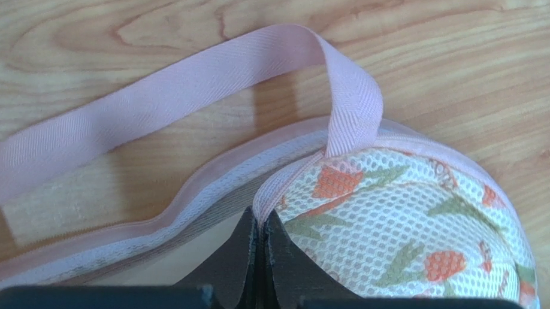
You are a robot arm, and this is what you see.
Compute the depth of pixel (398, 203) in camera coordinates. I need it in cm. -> I'd estimate 16.7 centimetres.
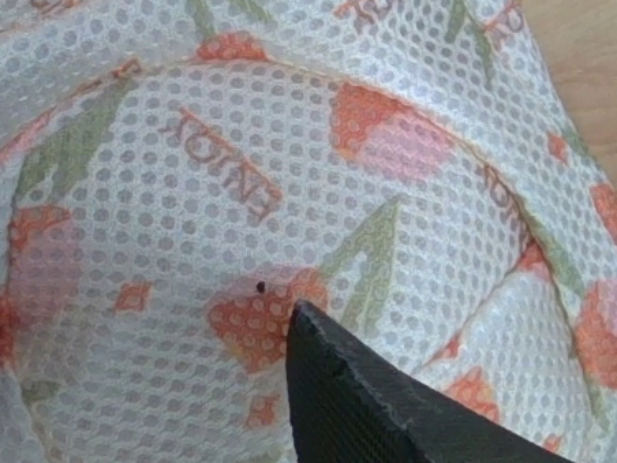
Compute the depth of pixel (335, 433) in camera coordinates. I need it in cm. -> I'd estimate 11.4 centimetres.
